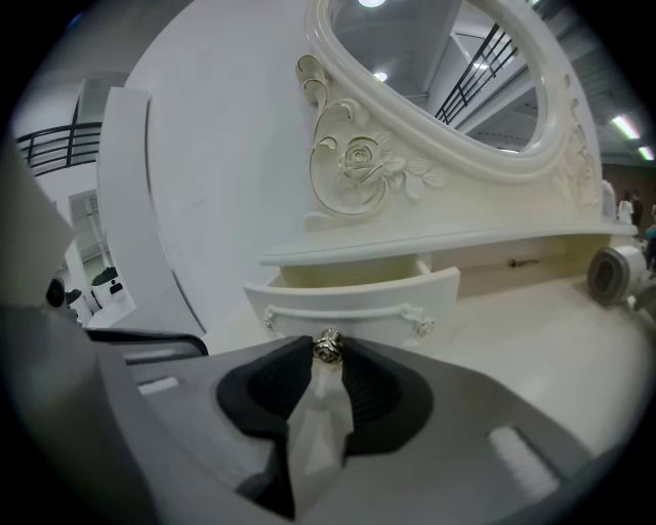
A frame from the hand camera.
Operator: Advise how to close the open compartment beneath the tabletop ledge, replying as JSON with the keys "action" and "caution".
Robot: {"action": "push the front gently and evenly straight inward", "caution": "avoid knocking the carved trim or pushing at an angle"}
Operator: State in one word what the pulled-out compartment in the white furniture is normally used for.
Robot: Storage
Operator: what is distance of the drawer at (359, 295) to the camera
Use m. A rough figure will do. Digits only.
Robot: 0.10
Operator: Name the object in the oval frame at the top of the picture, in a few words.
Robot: a mirror
